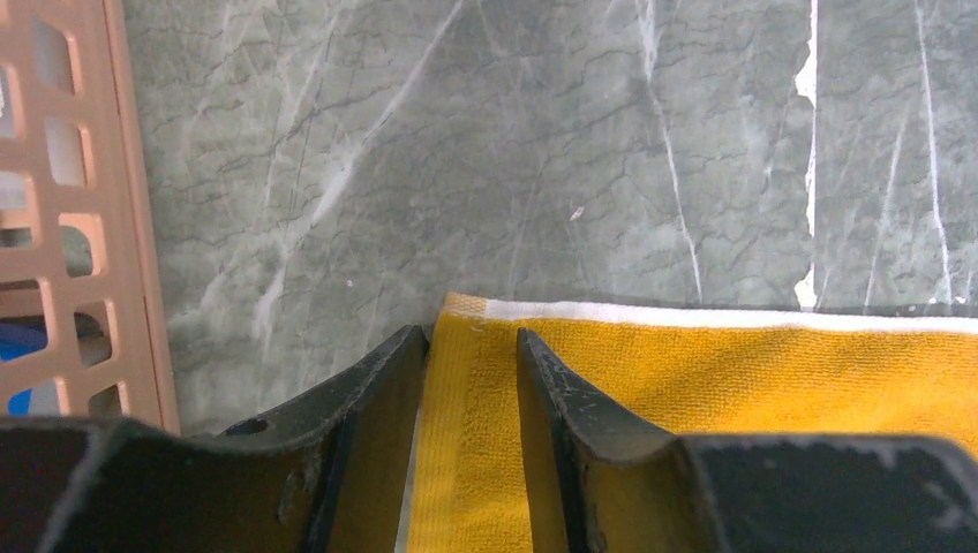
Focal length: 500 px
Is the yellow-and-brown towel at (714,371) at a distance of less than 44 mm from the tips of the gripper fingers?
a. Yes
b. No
b.
